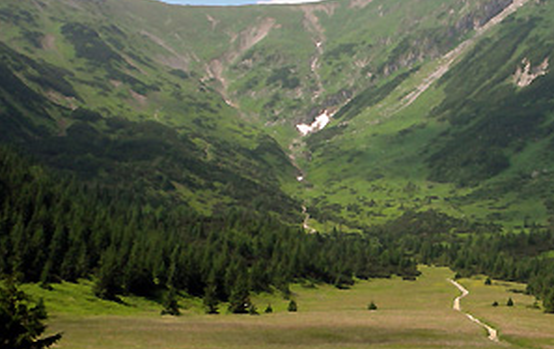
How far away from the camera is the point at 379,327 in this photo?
7381 centimetres

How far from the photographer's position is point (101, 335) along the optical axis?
67.1 meters

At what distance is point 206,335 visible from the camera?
67.8 meters

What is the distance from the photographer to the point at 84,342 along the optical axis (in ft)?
202

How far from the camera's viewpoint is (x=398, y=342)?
61.0m

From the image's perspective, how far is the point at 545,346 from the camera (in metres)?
56.6

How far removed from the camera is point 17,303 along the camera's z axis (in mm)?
20666
